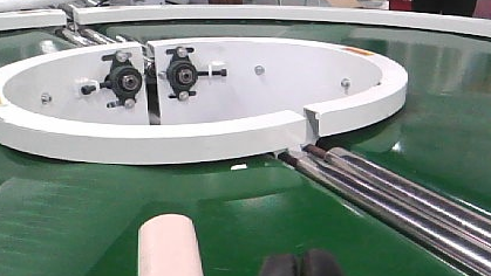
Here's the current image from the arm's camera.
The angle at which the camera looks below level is 20°.
